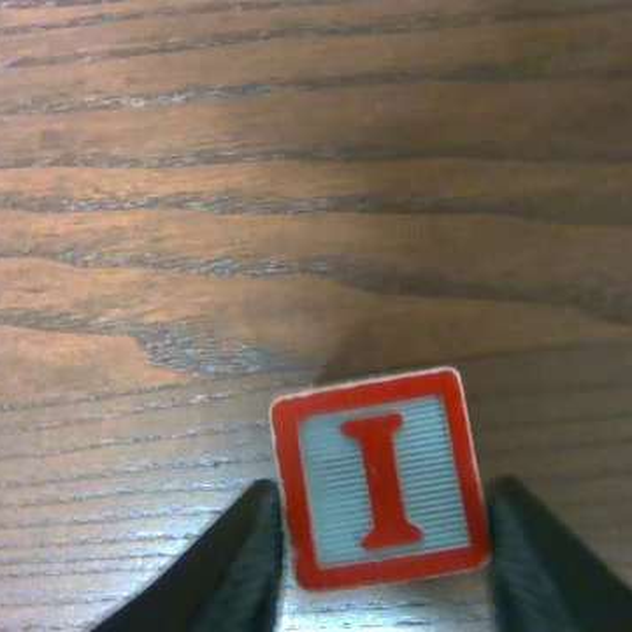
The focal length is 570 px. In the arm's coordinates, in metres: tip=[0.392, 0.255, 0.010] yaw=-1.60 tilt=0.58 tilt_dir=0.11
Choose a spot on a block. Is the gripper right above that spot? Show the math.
Block: pixel (373, 438)
Going straight down, the gripper lands at: (376, 522)
Gap right in the image ≈ 0.001 m
Gap up in the image ≈ 0.014 m
Image right, in the arm's axes = (cos(yaw), sin(yaw)) = (cos(-1.60), sin(-1.60)) = (-0.029, -1.000)
Image up, in the arm's axes = (-sin(yaw), cos(yaw)) = (1.000, -0.029)
Move = gap right × image right + gap up × image up = 0.001 × (-0.029, -1.000) + 0.014 × (1.000, -0.029) = (0.014, -0.001) m
Goal = tip + move = (0.392, 0.255) + (0.014, -0.001) = (0.406, 0.254) m
Length of the move = √(0.014² + (-0.001)²) = 0.014 m
Lined up (within 0.02 m)? 0.014 < 0.02, so yes
